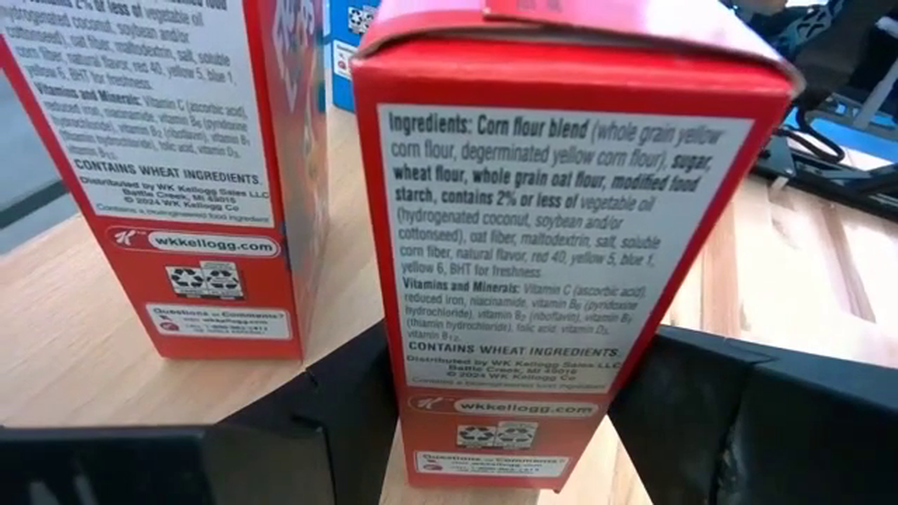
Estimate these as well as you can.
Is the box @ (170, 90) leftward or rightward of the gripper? left
